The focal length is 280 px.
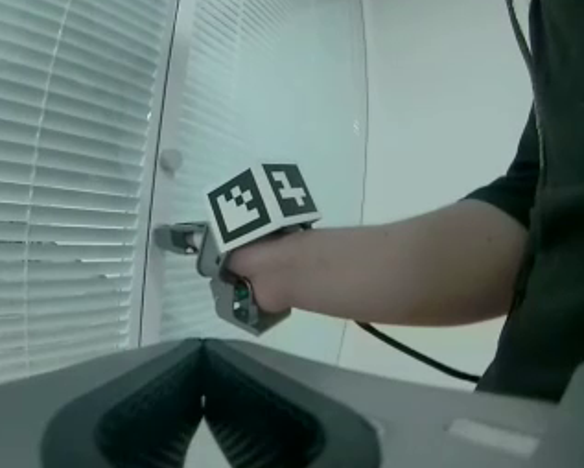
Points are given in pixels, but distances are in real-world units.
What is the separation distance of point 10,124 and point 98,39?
152 mm

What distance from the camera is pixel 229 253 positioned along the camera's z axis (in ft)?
0.824

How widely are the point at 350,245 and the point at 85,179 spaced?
0.952 ft

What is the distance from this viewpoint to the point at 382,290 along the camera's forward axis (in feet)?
0.764

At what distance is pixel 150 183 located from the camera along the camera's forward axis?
330mm

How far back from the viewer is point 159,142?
0.330m

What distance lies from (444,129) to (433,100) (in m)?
0.121

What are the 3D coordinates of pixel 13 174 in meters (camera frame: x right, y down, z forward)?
(-0.272, -0.057, 0.183)

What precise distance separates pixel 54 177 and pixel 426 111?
1.149 metres

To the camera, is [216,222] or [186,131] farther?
[186,131]

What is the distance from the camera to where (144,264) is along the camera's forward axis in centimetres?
33.7

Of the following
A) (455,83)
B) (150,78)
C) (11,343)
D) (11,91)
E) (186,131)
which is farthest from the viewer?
(455,83)

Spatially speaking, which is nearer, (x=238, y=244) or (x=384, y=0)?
(x=238, y=244)

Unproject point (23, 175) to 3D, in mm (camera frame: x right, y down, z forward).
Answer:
(-267, -56, 192)

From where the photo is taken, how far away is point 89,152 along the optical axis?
252 millimetres

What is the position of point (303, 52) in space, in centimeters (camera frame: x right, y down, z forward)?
(4.8, -43.9, 61.4)

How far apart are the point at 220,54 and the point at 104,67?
21.1 cm

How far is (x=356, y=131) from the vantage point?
941 mm

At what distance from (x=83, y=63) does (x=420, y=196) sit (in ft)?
3.403

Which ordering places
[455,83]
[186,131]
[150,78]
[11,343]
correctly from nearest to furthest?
[11,343] → [150,78] → [186,131] → [455,83]

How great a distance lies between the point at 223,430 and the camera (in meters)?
0.093

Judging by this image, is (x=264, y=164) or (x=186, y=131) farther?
(x=186, y=131)

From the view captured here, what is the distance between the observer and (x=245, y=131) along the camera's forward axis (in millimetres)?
473
